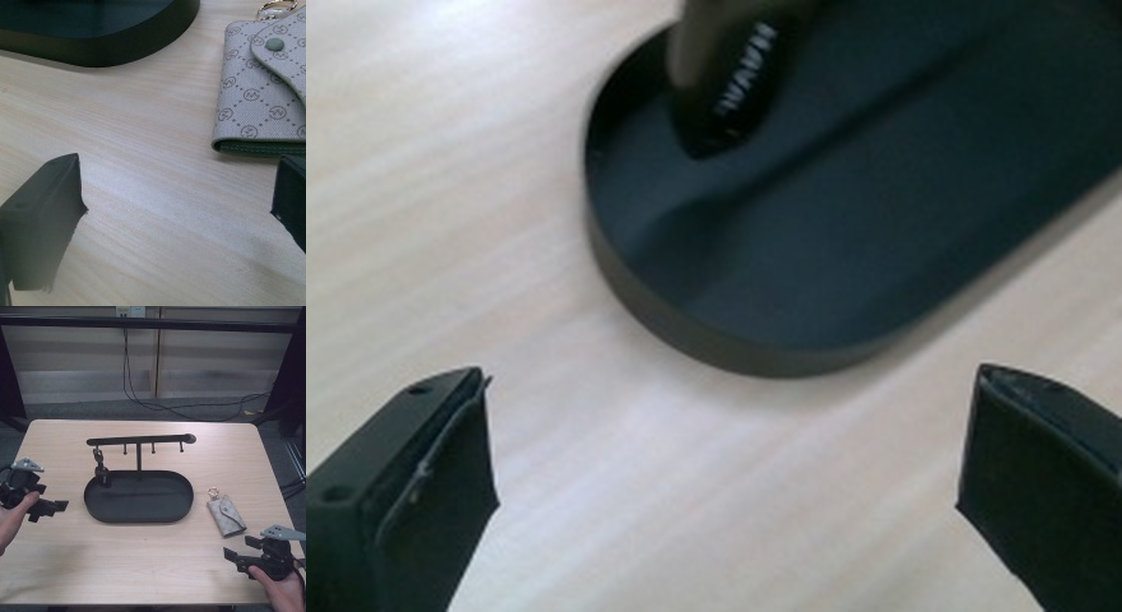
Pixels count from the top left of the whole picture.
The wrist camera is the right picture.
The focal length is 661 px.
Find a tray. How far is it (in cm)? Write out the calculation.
Location: (872, 213)
Endpoints: (586, 188), (1090, 188)
Apparent size = 1090 − 586 = 504 px
Actual size ≈ 21.6 cm
Depth = focal length × actual size / apparent size = 661 × 21.6 / 504 = 28.3 cm
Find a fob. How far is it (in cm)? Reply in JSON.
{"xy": [726, 77], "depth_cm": 19.8}
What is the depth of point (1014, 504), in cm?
8.7
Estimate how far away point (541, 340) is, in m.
0.24
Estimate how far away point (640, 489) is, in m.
0.22
